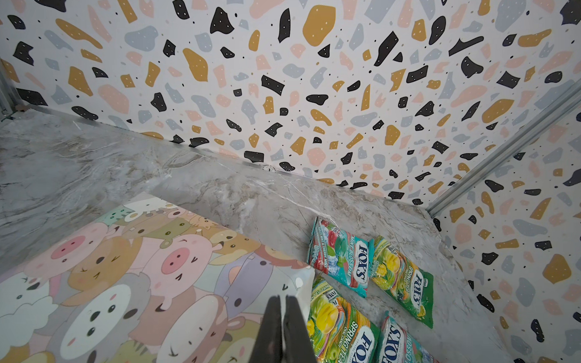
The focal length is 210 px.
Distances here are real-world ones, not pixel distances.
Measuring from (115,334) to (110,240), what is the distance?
110 millimetres

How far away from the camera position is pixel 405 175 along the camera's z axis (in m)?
0.690

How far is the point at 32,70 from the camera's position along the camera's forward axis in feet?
1.399

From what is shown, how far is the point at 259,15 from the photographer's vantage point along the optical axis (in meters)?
0.399

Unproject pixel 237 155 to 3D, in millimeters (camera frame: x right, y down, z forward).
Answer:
(-151, -65, 601)

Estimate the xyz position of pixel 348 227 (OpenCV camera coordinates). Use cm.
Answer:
(15.2, 11.6, 56.3)

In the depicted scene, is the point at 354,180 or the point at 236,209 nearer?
the point at 236,209

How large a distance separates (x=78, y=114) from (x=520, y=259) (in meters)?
1.145

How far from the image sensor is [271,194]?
539mm

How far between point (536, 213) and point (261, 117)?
28.89 inches

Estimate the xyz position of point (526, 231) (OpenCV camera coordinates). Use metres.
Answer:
(0.613, 0.121, 0.562)

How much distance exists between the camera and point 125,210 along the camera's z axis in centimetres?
26.2

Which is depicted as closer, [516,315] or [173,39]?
[173,39]

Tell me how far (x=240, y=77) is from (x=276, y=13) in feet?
0.429

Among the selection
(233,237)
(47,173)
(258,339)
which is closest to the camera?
(258,339)

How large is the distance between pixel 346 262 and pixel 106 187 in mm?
489

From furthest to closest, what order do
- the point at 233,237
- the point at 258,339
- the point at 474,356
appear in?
1. the point at 474,356
2. the point at 233,237
3. the point at 258,339

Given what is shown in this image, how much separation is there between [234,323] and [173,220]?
5.97 inches

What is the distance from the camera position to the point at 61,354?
134 millimetres

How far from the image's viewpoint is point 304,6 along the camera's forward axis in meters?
0.395

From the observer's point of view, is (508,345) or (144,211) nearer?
(144,211)

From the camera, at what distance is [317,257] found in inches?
16.72

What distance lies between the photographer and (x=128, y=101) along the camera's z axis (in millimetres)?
482
